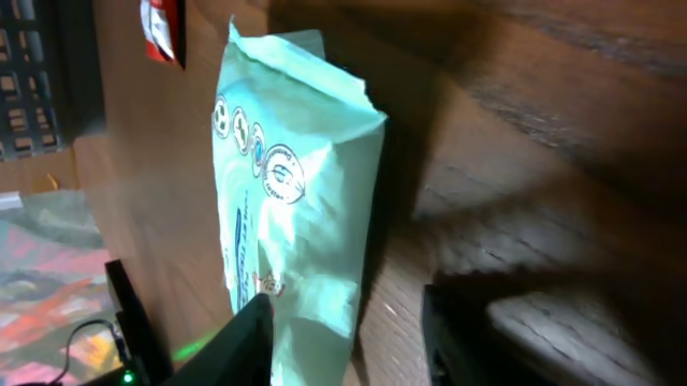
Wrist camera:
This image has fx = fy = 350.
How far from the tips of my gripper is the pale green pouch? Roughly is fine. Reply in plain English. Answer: Something like 0.05 meters.
